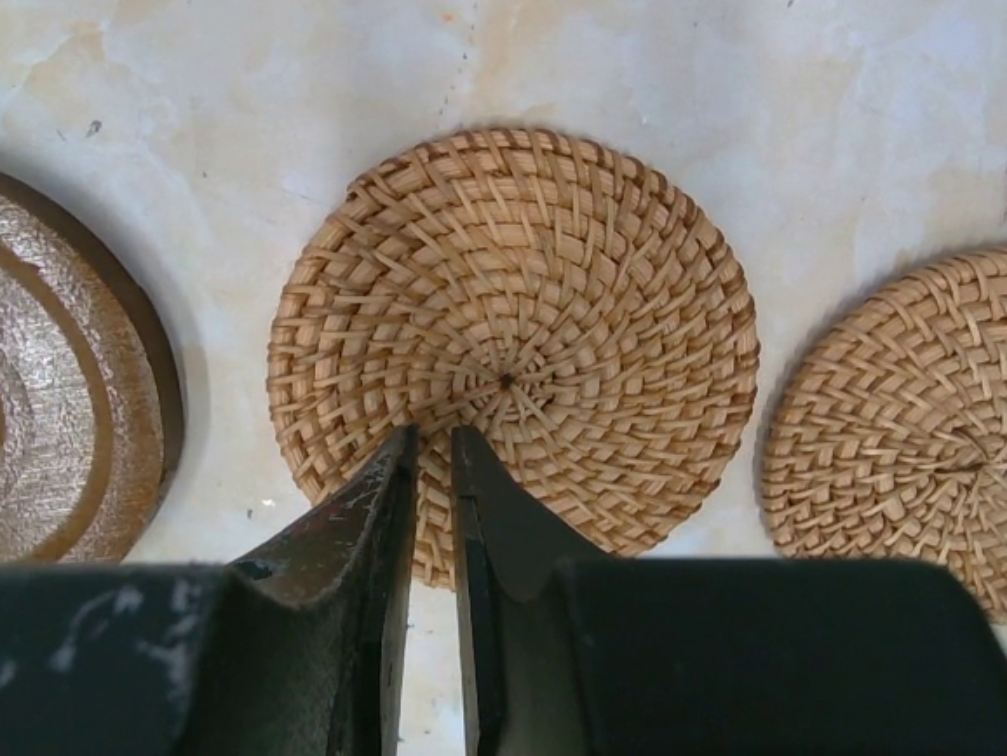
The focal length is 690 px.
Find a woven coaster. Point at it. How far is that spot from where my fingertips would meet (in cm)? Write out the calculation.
Where the fingertips would meet: pixel (432, 436), depth ≈ 14.9 cm
Woven coaster: pixel (516, 284), depth ≈ 14.1 cm
Ahead = object depth - fingertip depth = 14.1 - 14.9 = -0.8 cm
Right of the fingertips ≈ 1.8 cm
Down from the fingertips ≈ -3.2 cm
Distance = √(ahead² + right² + down²) = √((-0.8)² + 1.8² + (-3.2)²) = 3.8 cm
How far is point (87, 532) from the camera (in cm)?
14.8
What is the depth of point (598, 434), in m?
0.151
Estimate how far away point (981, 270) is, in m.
0.141
